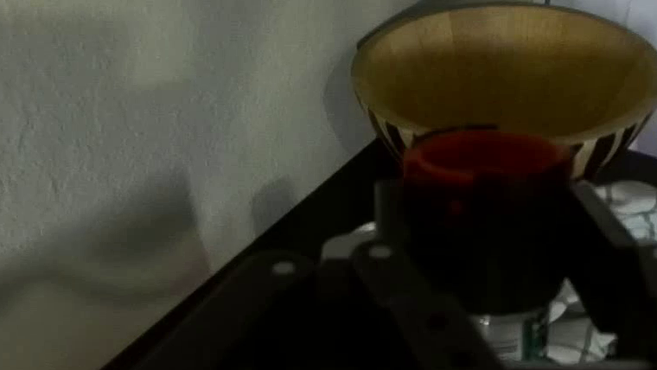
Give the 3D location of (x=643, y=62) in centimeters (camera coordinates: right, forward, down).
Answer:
(32.3, 62.8, -12.6)

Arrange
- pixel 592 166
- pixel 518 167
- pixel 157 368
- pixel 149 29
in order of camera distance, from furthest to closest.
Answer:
pixel 592 166
pixel 149 29
pixel 518 167
pixel 157 368

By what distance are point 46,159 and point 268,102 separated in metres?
0.234

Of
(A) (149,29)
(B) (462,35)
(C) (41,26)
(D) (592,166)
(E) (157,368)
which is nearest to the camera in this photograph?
(E) (157,368)

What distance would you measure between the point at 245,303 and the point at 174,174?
48.5 cm

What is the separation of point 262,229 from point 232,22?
24.3cm

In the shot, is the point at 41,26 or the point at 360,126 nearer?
the point at 41,26

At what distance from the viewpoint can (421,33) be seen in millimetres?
758

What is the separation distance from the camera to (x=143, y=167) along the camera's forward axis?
1.797 feet

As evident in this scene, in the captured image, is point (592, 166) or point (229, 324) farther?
point (592, 166)

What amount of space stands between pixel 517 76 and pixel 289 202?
32.3 cm

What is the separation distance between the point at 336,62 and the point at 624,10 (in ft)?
2.646

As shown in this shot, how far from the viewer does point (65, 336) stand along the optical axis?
1.791 ft

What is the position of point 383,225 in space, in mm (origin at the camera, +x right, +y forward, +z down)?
(12, 140, 9)

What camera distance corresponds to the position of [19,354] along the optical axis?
1.697 feet

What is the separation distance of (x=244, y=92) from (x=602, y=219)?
500 mm

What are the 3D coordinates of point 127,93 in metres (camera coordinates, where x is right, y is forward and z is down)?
(-0.158, 0.508, -0.073)

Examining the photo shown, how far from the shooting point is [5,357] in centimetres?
50.9

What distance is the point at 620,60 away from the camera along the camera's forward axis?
665 millimetres

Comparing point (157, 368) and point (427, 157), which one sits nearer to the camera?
point (157, 368)

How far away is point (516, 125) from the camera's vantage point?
0.780 meters

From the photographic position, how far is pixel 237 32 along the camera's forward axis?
0.577 metres

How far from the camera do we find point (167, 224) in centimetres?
59.3
